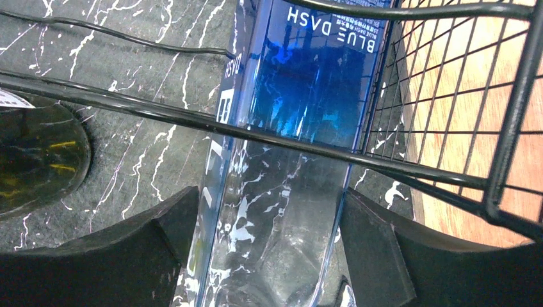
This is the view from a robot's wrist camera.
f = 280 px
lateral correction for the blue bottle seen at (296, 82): right
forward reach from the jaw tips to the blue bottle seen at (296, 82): 1.2cm
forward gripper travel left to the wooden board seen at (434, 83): 6.5cm
